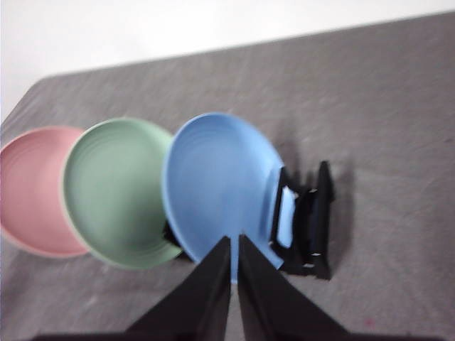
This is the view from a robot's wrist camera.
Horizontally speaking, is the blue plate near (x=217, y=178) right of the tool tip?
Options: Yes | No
No
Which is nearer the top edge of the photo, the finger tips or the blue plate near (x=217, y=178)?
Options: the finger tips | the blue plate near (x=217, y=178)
the blue plate near (x=217, y=178)
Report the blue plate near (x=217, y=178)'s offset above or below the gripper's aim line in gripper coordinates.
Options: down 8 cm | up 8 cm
down 8 cm
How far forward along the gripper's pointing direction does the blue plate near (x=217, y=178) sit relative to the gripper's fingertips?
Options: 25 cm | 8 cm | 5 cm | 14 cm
25 cm
